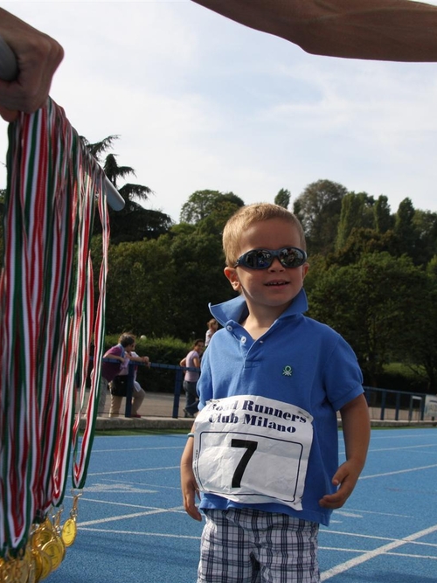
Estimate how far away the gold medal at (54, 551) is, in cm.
185.2
